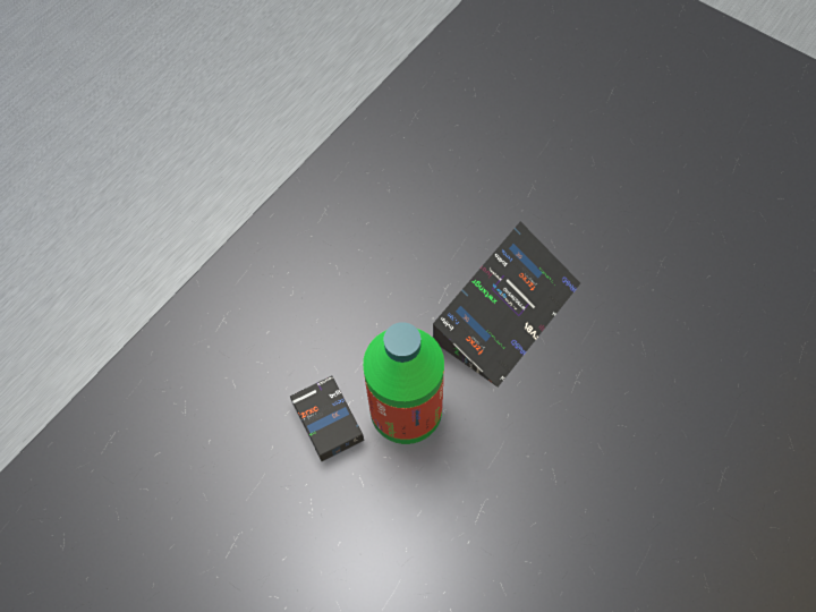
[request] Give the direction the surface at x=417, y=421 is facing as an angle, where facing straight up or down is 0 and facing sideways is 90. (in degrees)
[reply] 90
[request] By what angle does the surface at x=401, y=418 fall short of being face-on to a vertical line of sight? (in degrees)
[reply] 90
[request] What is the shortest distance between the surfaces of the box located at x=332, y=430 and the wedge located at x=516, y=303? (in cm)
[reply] 10.6
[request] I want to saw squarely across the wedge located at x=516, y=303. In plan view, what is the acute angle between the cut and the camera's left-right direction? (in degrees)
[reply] 40
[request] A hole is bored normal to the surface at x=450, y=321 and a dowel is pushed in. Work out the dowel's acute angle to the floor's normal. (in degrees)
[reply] 27
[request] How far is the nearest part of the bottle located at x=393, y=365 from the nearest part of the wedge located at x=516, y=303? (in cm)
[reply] 3.8
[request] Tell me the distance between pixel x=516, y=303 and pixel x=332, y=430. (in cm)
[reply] 22.1
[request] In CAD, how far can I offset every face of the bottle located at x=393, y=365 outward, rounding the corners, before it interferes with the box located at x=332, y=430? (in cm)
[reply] 1.5
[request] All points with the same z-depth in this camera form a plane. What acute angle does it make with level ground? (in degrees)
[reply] 27
